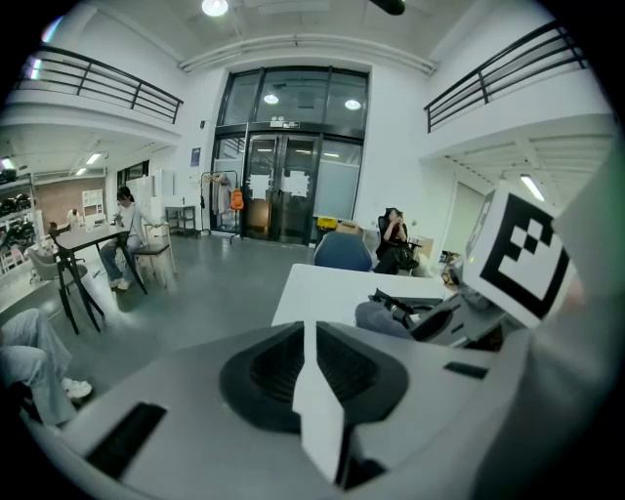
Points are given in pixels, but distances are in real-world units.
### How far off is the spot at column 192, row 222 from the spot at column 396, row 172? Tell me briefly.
Straight line: 4.7 m.

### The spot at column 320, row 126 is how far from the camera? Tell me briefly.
Close to 2.5 m.

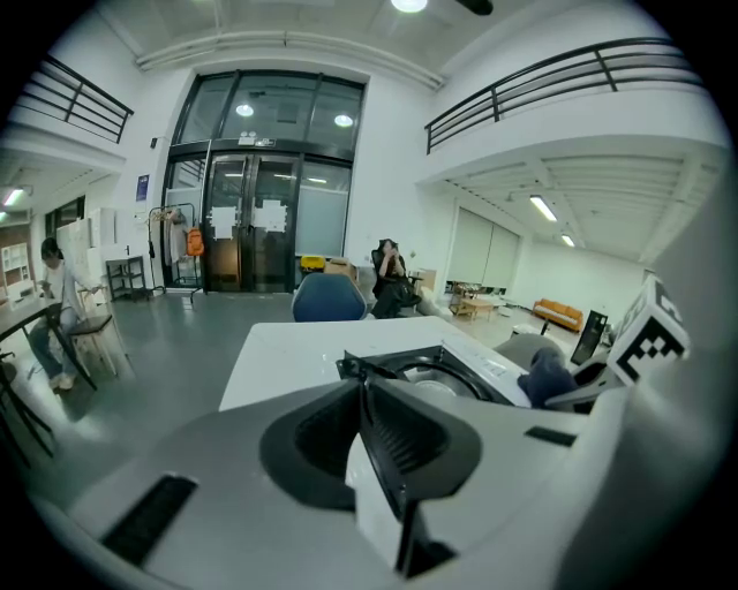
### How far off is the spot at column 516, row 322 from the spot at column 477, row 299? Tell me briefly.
Straight line: 1.2 m.

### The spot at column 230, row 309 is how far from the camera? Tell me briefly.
Close to 2.1 m.

